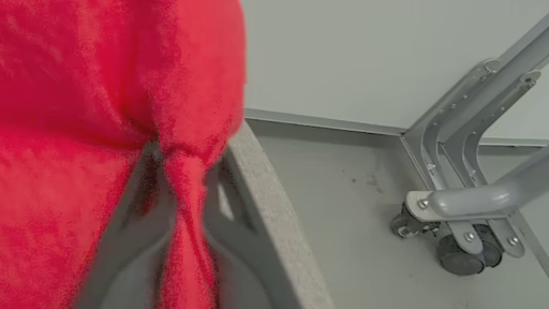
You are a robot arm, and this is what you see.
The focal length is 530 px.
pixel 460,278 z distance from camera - 81.6 cm
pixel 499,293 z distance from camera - 83.6 cm
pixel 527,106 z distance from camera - 91.1 cm
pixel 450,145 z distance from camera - 88.1 cm
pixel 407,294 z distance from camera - 75.3 cm
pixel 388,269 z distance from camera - 76.3 cm
